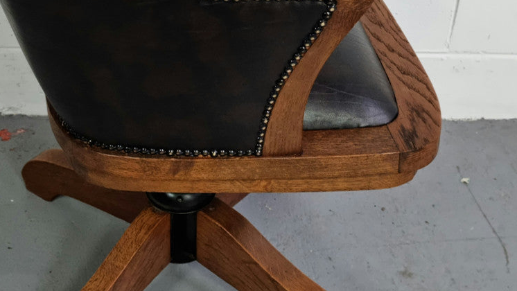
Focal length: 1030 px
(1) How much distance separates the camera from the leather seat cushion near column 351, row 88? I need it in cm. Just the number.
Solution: 130.8
